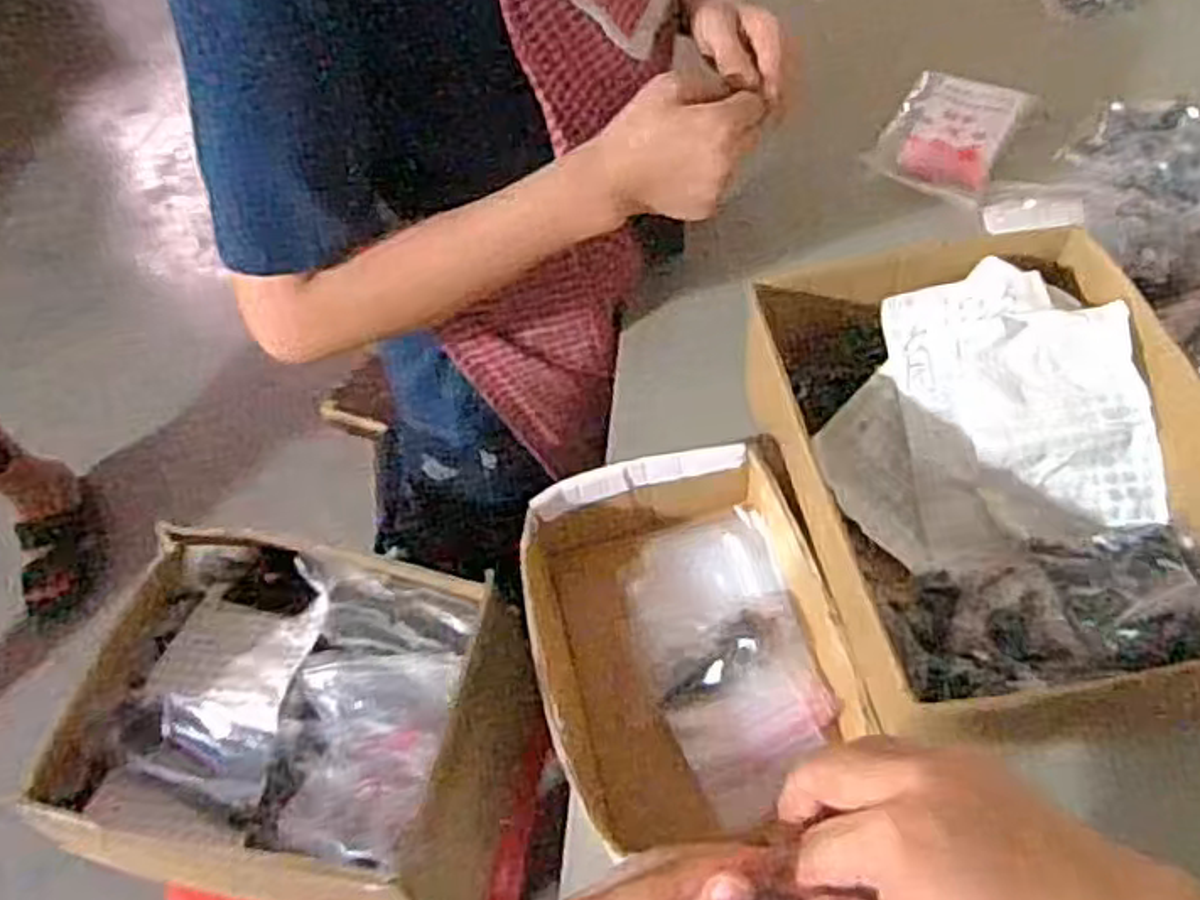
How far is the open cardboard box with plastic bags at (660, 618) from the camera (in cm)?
62.4
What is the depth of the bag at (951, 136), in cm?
91.8
